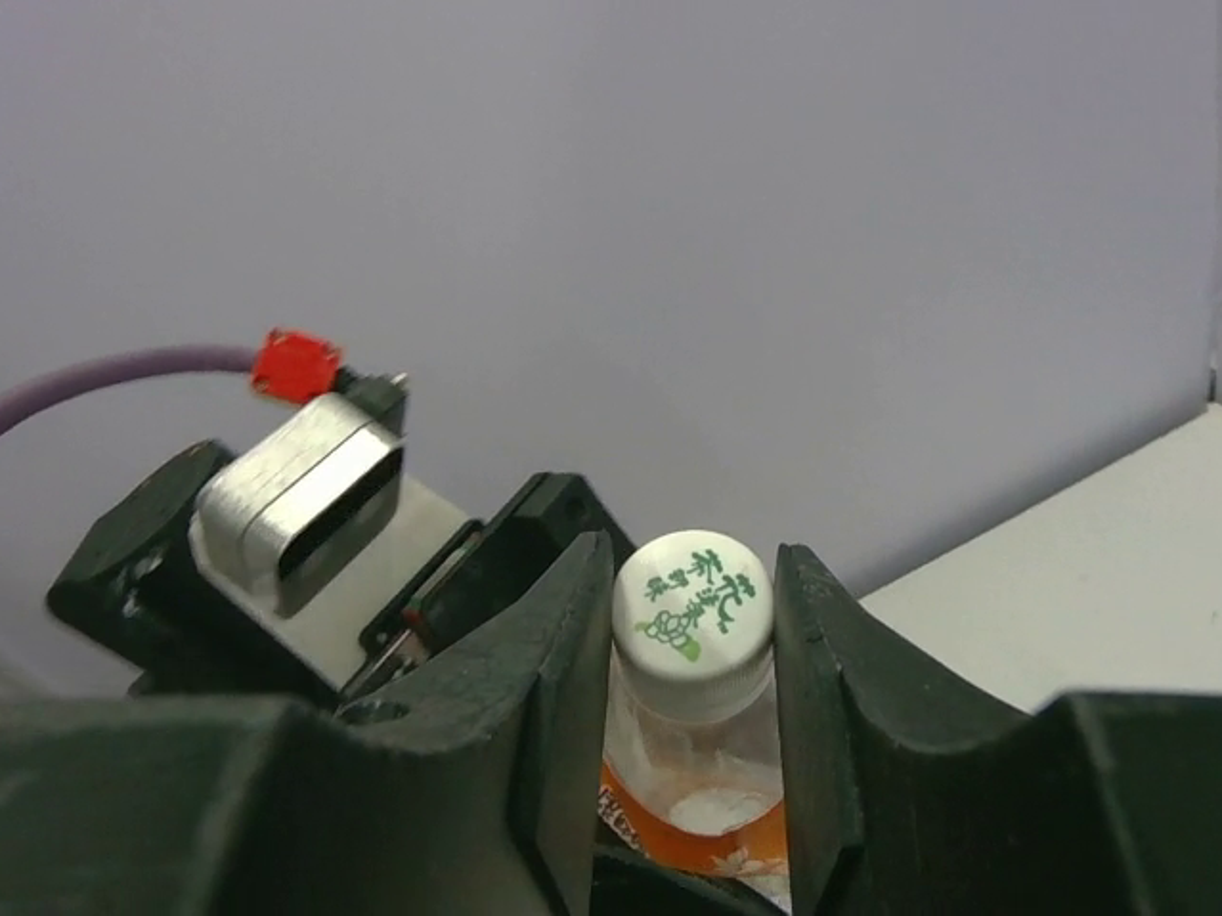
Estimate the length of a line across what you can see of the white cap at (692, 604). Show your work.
Real span: about 3.2 cm
Edges: (692, 530), (692, 719)
Span in the image = 719 - 530 = 189 px
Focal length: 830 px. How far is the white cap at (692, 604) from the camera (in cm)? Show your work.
Depth = focal length * real span / span in the image = 830 * 3.2 / 189 = 14.1 cm
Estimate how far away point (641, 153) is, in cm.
54.3
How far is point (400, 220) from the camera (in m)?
0.515
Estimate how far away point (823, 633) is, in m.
0.100
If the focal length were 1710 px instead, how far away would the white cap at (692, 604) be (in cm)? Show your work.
Depth = focal length * real span / span in the image = 1710 * 3.2 / 189 = 29.0 cm
